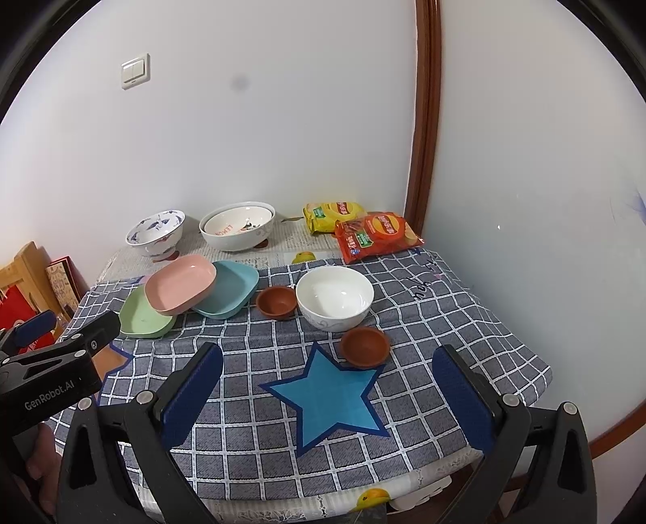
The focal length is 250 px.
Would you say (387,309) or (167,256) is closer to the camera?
(387,309)

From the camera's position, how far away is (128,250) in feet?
1.90

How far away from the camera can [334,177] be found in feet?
2.24

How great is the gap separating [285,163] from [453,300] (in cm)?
54.1

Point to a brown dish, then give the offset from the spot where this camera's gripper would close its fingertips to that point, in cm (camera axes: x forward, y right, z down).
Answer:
[277, 302], offset (29.9, -9.0, 1.3)

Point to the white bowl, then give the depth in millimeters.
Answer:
(334, 297), 428 millimeters

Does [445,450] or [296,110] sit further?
[296,110]

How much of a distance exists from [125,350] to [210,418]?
0.21 meters

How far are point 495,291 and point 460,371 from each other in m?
0.54

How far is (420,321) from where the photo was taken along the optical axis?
0.41 meters

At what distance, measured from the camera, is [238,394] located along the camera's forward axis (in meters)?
0.30

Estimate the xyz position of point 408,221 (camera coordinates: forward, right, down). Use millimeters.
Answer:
(789, 270, -180)

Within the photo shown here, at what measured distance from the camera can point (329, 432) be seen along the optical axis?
0.26 meters

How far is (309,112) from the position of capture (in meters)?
0.56

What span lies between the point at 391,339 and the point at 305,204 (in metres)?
0.49

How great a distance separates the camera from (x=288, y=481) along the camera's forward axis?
0.685 ft

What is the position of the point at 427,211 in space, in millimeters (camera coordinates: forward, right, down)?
(738, 319, -206)

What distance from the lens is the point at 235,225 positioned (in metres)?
0.64

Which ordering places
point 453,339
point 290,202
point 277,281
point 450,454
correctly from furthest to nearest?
point 290,202, point 277,281, point 453,339, point 450,454
